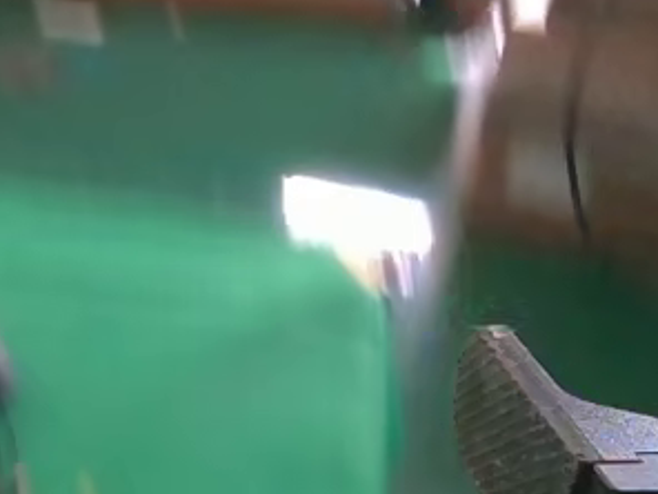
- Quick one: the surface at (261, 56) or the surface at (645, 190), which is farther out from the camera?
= surface at (261, 56)
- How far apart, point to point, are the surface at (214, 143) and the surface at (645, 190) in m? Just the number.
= 1.01
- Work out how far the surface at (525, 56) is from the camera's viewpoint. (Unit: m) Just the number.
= 1.99
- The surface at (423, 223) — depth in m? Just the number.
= 2.29
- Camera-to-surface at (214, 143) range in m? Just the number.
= 2.50
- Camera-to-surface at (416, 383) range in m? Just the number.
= 1.84
